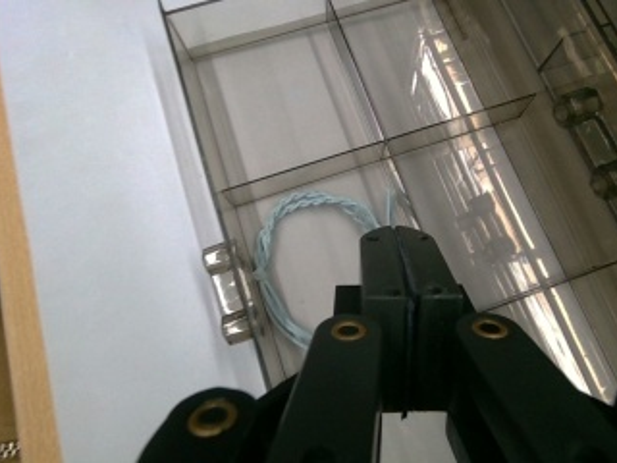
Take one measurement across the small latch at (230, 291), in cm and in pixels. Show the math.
Actual span ≈ 3.3 cm
Edge pixels: (219, 246), (242, 339)
Apparent span = √((242 - 219)² + (339 - 246)²) = 96 px
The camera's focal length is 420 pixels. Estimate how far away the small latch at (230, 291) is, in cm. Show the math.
Depth = focal length · actual span / apparent span = 420 · 3.3 / 96 = 14.4 cm
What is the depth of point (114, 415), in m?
0.15
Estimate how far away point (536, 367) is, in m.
0.06
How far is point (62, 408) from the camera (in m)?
0.15
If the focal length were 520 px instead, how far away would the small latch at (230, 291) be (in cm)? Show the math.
Depth = focal length · actual span / apparent span = 520 · 3.3 / 96 = 17.9 cm
